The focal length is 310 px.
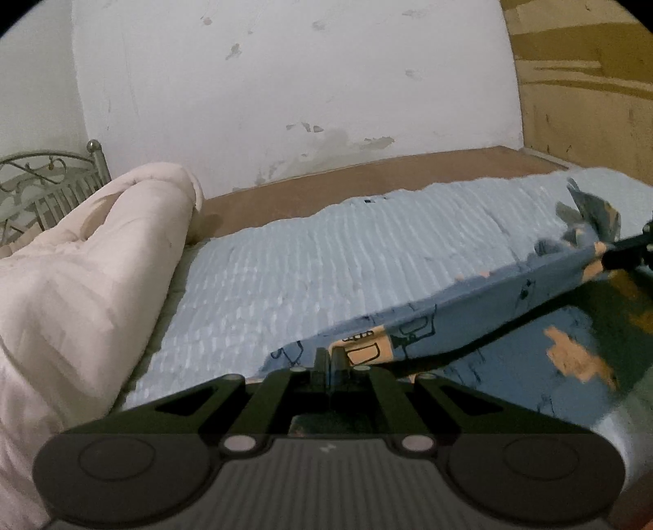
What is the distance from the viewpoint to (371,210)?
23.38 inches

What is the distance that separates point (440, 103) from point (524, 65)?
1.756ft

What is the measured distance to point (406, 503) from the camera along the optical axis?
40mm

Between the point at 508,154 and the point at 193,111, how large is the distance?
58.62 inches

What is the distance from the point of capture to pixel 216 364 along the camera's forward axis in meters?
0.315

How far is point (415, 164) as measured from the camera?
114.5 cm

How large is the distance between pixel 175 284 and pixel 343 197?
1.922 feet

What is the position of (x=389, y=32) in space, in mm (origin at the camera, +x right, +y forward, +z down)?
(281, 1018, -1154)

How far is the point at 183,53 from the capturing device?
103.0 centimetres

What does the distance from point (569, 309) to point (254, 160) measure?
1.416 metres

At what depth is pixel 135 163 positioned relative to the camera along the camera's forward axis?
1.312 metres

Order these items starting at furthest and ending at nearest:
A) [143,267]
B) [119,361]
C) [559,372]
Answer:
[143,267] → [119,361] → [559,372]

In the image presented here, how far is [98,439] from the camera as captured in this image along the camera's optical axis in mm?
48

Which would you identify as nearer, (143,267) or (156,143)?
(143,267)

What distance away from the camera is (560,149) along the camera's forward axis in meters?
0.969

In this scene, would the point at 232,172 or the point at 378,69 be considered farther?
the point at 232,172

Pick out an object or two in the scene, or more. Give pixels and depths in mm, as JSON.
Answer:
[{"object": "pale blue ribbed bedsheet", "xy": [326, 261], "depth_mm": 462}]

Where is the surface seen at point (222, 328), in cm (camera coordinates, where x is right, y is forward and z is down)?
(-13.8, 37.3, 6.1)
